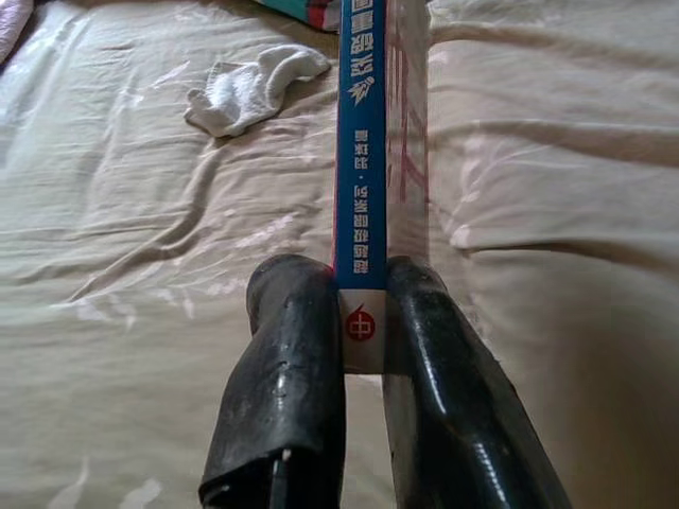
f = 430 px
Query: Estimate the real-world distance between the thin blue-spined book @ <376, 137> and the spot at pixel <69, 90>.
A) 3624 mm
B) 800 mm
C) 1703 mm
D) 376 mm
Result: B) 800 mm
Query: Is the thin blue-spined book @ <376, 137> nearer to the point the photo was taken from than the spot at pixel <657, 175>?
A) Yes
B) No
Result: A) Yes
Query: please estimate depth for the spot at pixel <69, 90>
A) 1542 mm
B) 710 mm
C) 1047 mm
Result: B) 710 mm
Query: Which would the camera see as farther away: the spot at pixel <593, 401> or the spot at pixel <381, 67>?
A) the spot at pixel <593, 401>
B) the spot at pixel <381, 67>
Result: A) the spot at pixel <593, 401>
Query: Estimate the camera's range to the spot at pixel <603, 302>.
A) 90 mm
B) 150 mm
C) 249 mm
D) 54 mm
Result: C) 249 mm
Query: depth of the spot at pixel <174, 150>
A) 161 mm
B) 586 mm
C) 307 mm
Result: B) 586 mm
